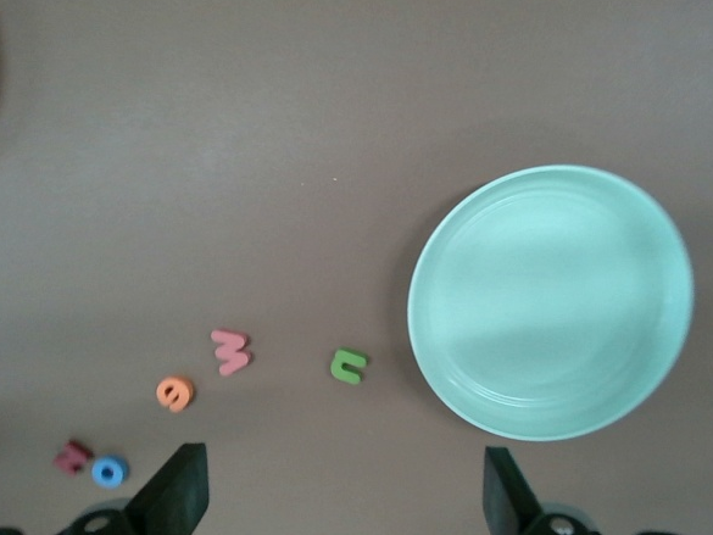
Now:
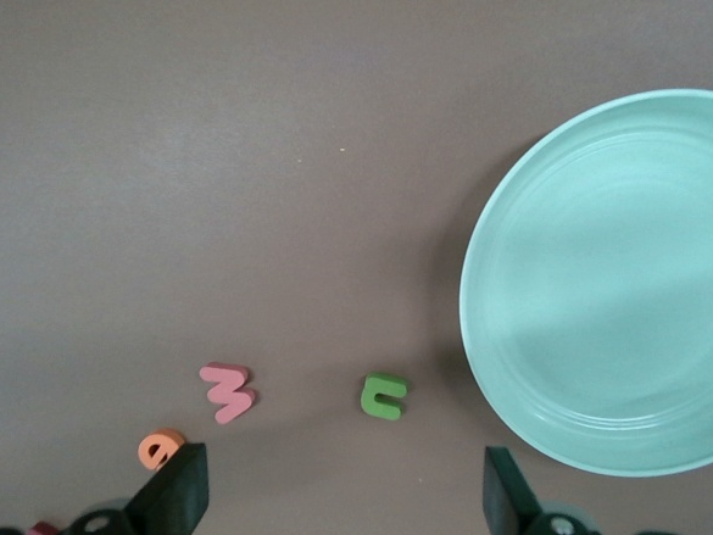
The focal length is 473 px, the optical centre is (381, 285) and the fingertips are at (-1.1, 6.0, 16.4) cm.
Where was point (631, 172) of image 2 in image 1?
[543, 218]
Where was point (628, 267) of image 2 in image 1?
[536, 288]
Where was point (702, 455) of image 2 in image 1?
[580, 427]
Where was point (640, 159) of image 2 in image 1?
[550, 209]
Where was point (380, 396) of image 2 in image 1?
[345, 365]
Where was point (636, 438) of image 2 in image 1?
[535, 413]
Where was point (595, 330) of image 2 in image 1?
[509, 333]
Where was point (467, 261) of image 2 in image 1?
[416, 273]
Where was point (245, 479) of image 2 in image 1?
[237, 420]
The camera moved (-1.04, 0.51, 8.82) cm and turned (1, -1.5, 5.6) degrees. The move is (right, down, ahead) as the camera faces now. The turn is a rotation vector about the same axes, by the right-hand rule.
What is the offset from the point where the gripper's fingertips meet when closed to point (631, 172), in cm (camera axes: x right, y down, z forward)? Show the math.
Match in image 1: (543, 218)
Lens distortion: small
Corrected for the turn = (543, 218) rotated by (-1, 1.5, -5.6) degrees = (550, 210)
Parallax in x = 550 - 631 = -81 px
Pixels from centre = 550 - 381 = 169 px
Depth = (focal length · move right - pixels from centre · move ahead) / parallax = (473 · (-1.04) - 169 · 8.82) / (-81) = (-491.92 - 1490.58) / (-81) = -1982.5 / (-81) = 24.5 cm
Right of the camera ≈ 13.2 cm
Down from the camera ≈ -5.9 cm
Offset = (right, down, depth) - fingertips = (13.2, -5.9, 24.5) - (-1.1, 6.0, 16.4) = (14.3, -11.9, 8.1) cm
Between the fingers? no
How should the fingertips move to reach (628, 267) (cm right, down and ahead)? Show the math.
Match in image 1: (536, 288)
Lens distortion: small
Corrected for the turn = (536, 288) rotated by (-1, 1.5, -5.6) degrees = (550, 280)
Parallax in x = 550 - 628 = -78 px
Pixels from centre = 550 - 381 = 169 px
Depth = (focal length · move right - pixels from centre · move ahead) / parallax = (473 · (-1.04) - 169 · 8.82) / (-78) = (-491.92 - 1490.58) / (-78) = -1982.5 / (-78) = 25.4 cm
Right of the camera = (x - centre x) · depth / focal length = (628 - 381) · 25.4 / 473 = 13.3 cm
Down from the camera = (y - centre y) · depth / focal length = (267 - 285) · 25.4 / 473 = -1.0 cm
Offset = (right, down, depth) - fingertips = (13.3, -1.0, 25.4) - (-1.1, 6.0, 16.4) = (14.4, -7.0, 9.0) cm
Between the fingers? no
